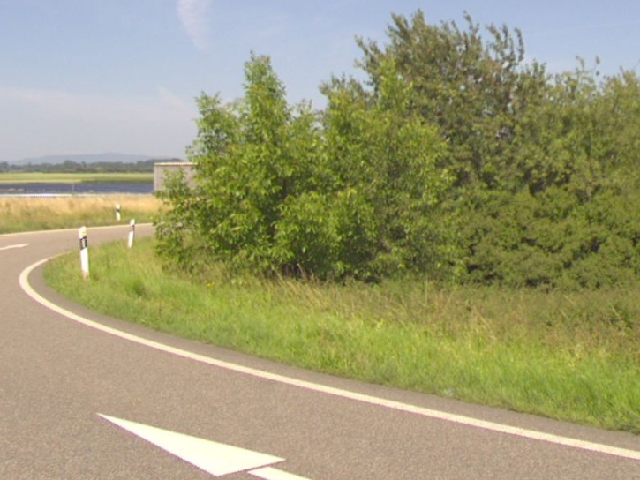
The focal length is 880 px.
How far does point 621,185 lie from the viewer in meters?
25.9

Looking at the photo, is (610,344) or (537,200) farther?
(537,200)

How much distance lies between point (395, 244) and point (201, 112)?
468cm

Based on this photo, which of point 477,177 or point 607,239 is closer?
point 607,239

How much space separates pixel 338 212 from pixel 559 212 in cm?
938

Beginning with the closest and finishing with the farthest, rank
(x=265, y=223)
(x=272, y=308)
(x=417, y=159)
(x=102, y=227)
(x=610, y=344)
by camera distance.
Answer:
1. (x=610, y=344)
2. (x=272, y=308)
3. (x=265, y=223)
4. (x=417, y=159)
5. (x=102, y=227)

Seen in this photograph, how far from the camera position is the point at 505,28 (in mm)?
27339

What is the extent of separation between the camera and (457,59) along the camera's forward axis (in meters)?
28.3

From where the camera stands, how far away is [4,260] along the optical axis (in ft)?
89.7

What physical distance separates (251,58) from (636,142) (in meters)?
12.5

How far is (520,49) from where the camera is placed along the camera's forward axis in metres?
26.4

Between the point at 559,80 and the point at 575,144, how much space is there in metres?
2.04

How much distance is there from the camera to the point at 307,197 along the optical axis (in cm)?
1815

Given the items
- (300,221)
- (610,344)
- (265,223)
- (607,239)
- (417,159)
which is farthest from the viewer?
(607,239)

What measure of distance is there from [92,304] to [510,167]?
1629cm

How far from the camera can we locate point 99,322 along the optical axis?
12.8 metres

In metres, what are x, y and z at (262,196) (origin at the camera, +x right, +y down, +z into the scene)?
(-1.08, -0.82, 17.09)

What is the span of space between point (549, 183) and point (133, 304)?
17.2 metres

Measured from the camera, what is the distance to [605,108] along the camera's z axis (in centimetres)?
2659

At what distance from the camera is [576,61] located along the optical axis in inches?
1047

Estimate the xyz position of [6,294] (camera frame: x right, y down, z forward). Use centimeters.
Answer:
(-579, 96, 1702)

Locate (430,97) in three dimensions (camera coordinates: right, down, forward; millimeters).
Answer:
(3507, -4361, 27357)

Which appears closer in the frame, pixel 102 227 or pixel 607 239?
pixel 607 239
